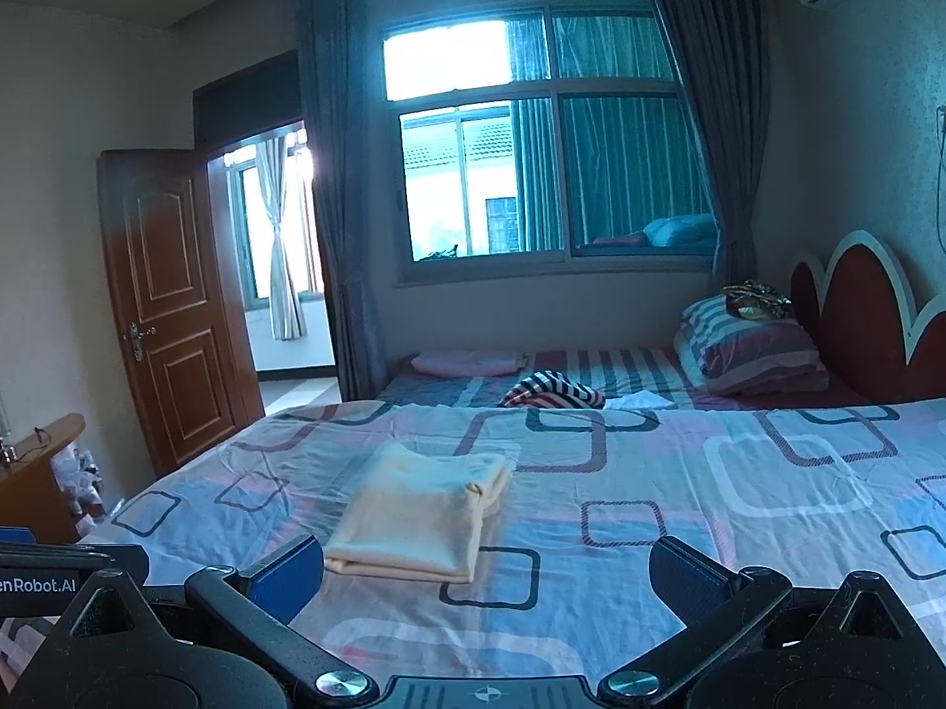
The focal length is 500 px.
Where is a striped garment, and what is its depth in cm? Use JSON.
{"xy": [545, 388], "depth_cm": 146.4}
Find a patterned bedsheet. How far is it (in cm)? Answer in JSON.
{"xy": [912, 493], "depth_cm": 56.1}
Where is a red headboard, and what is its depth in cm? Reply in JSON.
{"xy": [889, 352], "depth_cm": 129.2}
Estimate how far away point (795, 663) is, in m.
0.054
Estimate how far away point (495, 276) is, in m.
2.414
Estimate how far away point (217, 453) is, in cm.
85.8
